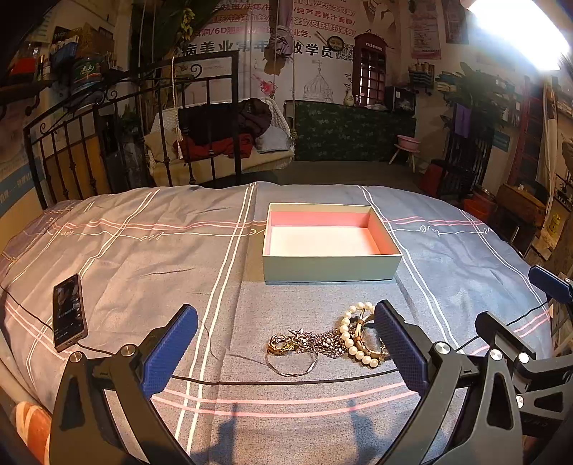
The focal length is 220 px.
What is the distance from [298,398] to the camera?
0.170m

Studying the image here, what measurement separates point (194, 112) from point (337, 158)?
5.901 ft

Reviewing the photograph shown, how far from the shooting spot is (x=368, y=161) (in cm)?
266.6

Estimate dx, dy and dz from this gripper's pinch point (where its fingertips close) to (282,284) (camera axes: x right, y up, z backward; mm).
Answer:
(-6, -27, -175)

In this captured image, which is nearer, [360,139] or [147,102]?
[147,102]

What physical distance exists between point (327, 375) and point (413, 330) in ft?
0.495

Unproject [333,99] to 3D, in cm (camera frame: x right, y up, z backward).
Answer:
(65.8, 194.9, -251.8)

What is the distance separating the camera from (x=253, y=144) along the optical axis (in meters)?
1.595

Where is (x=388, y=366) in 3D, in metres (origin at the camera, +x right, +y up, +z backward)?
(0.112, -0.138, -0.194)

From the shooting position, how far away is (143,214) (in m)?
0.477

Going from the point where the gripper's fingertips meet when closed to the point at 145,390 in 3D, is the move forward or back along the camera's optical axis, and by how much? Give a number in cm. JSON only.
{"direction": "back", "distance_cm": 8.0}

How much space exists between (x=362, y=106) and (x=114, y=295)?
3.332m

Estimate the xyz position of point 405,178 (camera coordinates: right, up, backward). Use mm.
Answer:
(1414, 745, -2252)

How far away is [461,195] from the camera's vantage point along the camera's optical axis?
178.8cm

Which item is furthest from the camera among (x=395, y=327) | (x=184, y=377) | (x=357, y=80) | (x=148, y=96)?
(x=357, y=80)

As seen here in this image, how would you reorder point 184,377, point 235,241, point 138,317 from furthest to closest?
point 235,241 → point 138,317 → point 184,377

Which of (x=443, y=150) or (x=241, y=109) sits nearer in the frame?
(x=241, y=109)

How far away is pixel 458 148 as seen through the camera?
141.4 cm

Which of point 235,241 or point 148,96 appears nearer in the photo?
point 235,241

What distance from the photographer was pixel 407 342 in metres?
0.072

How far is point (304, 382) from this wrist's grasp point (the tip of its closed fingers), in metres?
0.119

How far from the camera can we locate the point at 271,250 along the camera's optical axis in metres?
0.366

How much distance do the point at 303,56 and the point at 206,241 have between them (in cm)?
290.9

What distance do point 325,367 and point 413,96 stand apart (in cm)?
369.4

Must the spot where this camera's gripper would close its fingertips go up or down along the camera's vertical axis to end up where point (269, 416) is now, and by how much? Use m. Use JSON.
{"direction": "down", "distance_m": 0.125}

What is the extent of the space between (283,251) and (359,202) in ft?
0.883

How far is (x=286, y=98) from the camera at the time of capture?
93.11 inches
